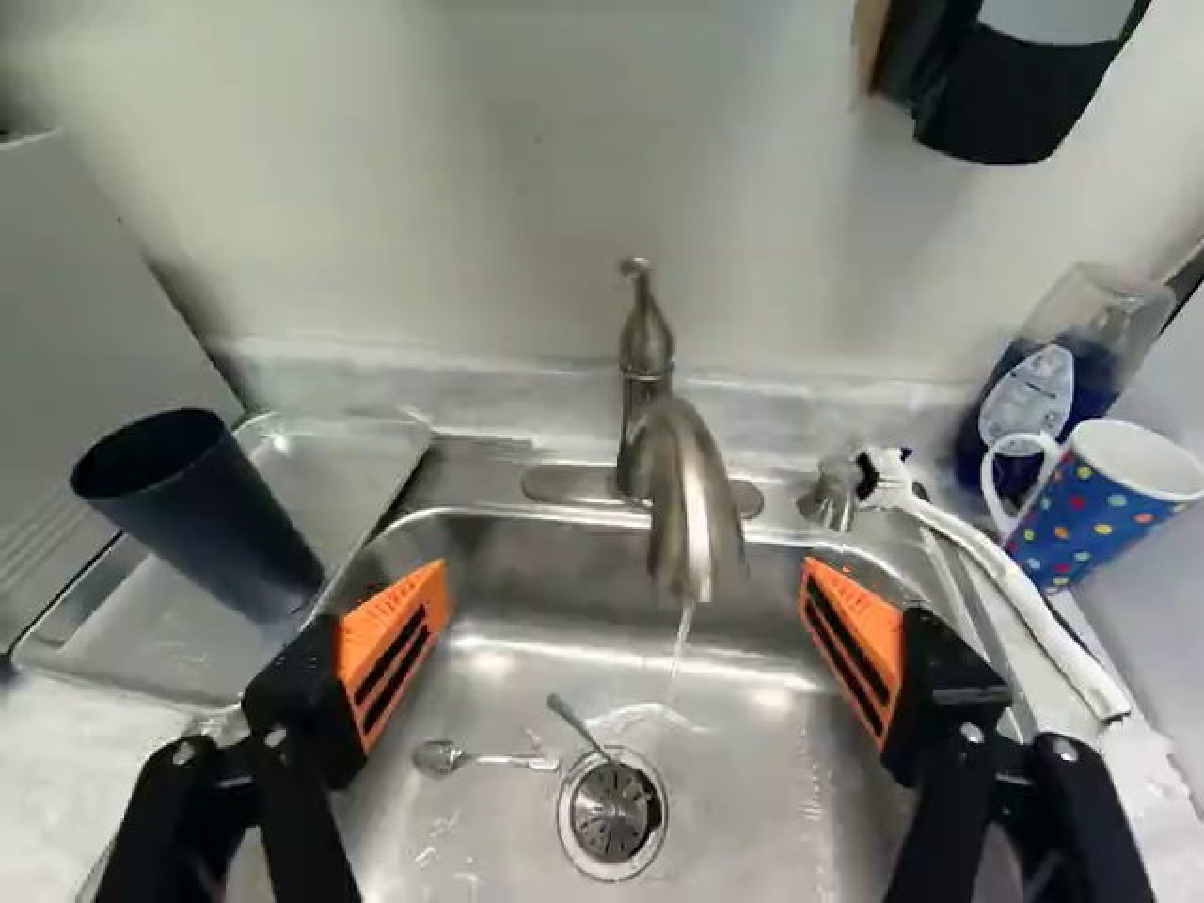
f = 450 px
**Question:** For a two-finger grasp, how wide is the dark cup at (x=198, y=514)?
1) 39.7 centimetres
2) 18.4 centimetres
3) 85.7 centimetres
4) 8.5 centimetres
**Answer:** 4

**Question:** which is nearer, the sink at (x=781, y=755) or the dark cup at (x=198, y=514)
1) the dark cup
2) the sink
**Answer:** 1

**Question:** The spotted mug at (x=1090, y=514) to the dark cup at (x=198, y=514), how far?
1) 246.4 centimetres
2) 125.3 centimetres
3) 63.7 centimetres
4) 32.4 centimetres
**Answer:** 3

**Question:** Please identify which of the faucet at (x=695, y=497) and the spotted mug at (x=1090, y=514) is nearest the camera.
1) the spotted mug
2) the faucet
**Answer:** 2

